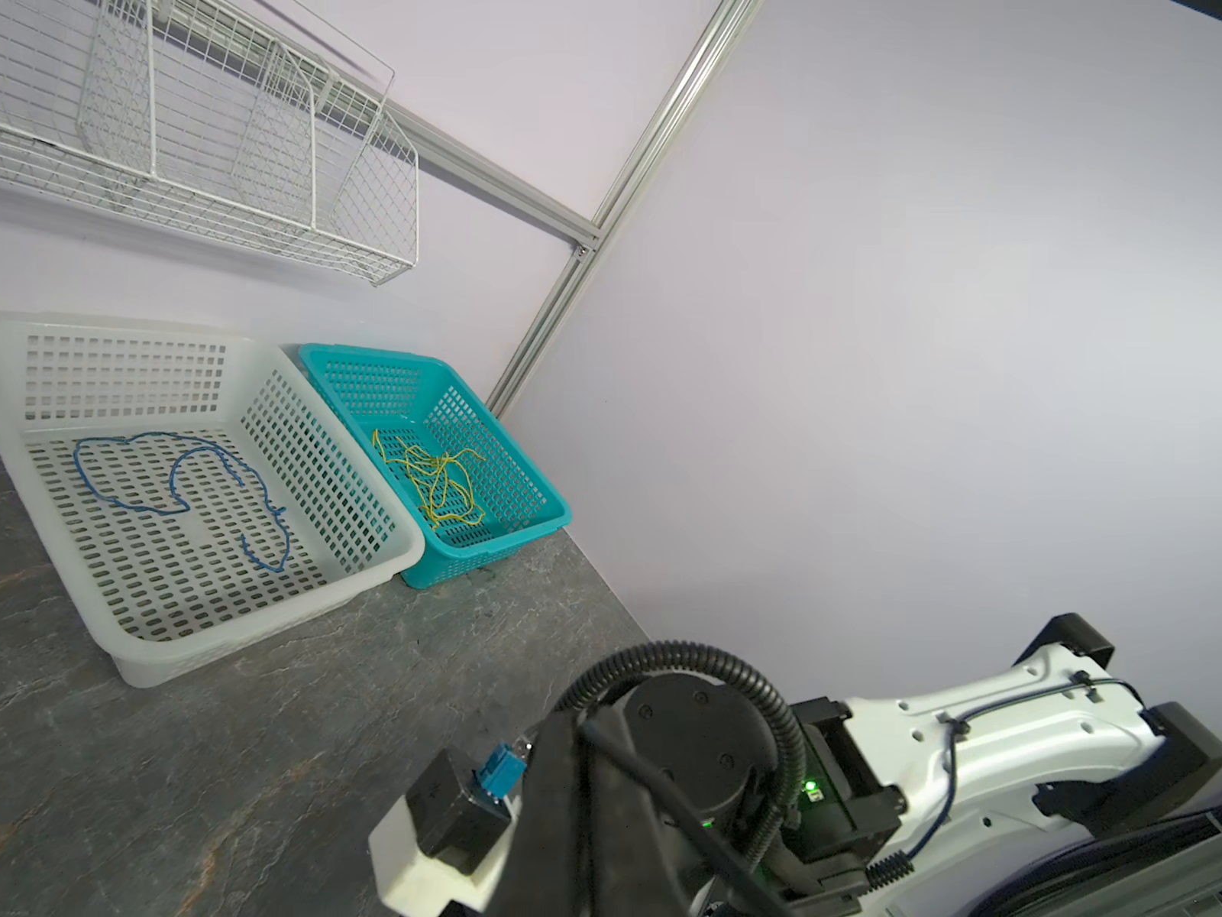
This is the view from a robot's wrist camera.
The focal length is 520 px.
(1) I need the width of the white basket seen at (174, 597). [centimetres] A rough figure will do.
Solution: 29
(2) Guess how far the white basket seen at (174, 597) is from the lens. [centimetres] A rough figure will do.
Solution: 45
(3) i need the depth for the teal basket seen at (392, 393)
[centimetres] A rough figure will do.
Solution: 80
